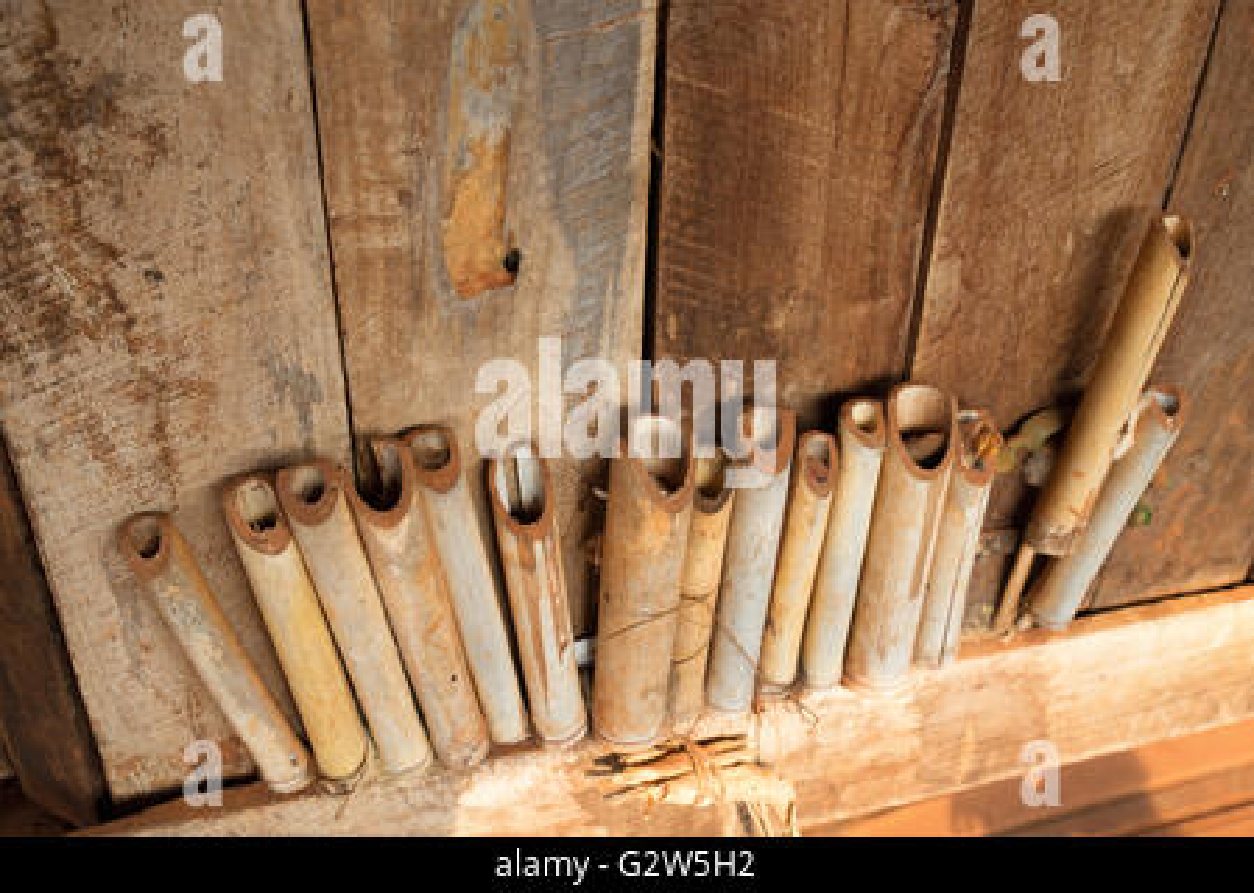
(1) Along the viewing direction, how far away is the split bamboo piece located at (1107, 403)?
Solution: 1.007 m.
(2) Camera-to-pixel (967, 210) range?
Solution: 0.943 m.
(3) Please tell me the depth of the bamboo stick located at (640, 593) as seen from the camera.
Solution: 0.976 m.
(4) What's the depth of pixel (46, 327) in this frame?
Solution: 0.822 m.
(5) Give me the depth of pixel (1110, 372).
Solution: 0.997 m.
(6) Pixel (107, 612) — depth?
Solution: 0.934 m.
